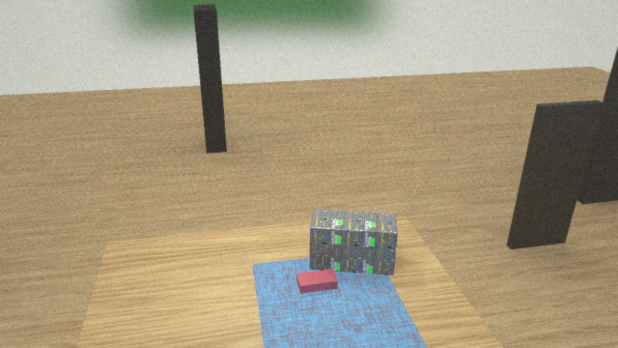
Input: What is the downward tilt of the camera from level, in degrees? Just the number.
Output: 26
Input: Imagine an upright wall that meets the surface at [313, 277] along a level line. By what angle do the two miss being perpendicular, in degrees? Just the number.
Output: 0
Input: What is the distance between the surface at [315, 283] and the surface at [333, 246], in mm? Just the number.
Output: 86
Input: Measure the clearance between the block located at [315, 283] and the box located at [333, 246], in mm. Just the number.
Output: 18
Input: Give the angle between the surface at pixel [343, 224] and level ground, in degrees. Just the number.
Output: 1
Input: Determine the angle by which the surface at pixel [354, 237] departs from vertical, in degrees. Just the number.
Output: 0
